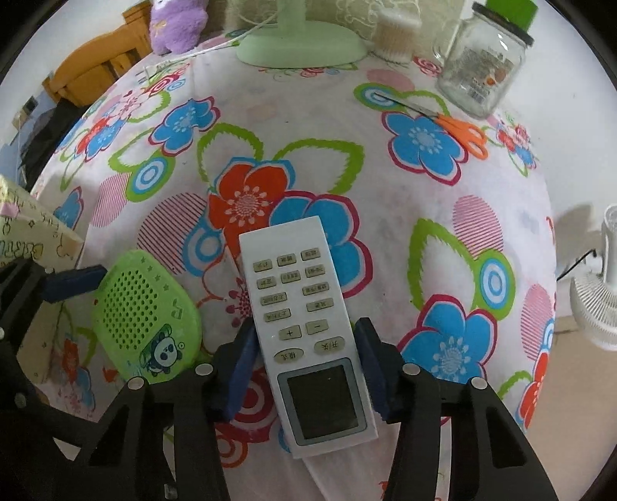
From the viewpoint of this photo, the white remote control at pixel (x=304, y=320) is 10.7 centimetres away.
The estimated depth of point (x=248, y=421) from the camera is 10.8 centimetres.
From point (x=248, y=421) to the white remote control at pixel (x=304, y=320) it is 7.0 centimetres.
